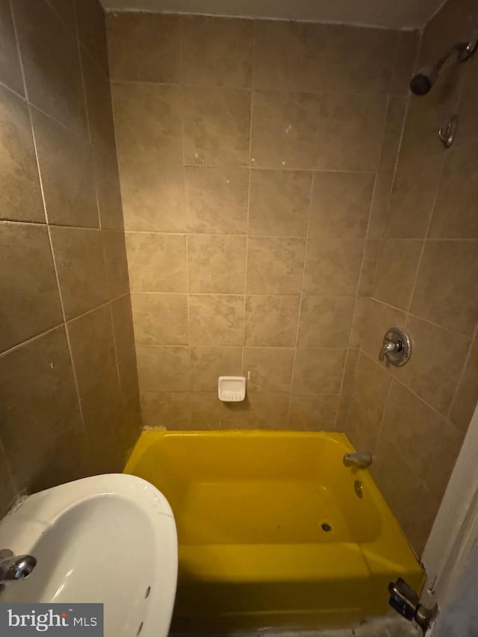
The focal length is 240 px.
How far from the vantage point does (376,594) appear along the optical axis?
30.7 inches

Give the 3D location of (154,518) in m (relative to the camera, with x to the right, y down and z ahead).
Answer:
(-0.18, 0.42, 0.51)

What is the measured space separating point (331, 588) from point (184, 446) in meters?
0.79

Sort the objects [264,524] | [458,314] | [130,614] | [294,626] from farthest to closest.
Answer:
[264,524] → [294,626] → [458,314] → [130,614]

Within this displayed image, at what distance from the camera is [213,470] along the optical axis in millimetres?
1296

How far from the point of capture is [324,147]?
3.10 ft

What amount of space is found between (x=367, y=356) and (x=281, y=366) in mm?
396

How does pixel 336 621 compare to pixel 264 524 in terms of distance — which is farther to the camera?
pixel 264 524

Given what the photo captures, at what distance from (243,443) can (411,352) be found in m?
0.90

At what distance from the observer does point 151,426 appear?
50.0 inches

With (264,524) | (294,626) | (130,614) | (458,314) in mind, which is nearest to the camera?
(130,614)

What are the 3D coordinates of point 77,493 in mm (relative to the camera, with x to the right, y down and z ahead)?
(-364, 395, 540)

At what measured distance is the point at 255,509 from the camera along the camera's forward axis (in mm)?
1203

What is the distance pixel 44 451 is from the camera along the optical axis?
0.59 m

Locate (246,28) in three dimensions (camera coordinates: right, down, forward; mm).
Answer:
(25, -1027, 850)

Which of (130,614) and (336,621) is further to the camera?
(336,621)

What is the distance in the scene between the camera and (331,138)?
0.94 metres

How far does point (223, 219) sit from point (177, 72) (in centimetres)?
52

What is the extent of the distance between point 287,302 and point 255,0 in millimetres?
1027

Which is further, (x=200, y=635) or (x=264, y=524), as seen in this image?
(x=264, y=524)

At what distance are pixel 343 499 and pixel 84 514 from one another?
1156 millimetres

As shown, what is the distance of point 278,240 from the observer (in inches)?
40.9

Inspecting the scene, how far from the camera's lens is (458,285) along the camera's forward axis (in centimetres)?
68
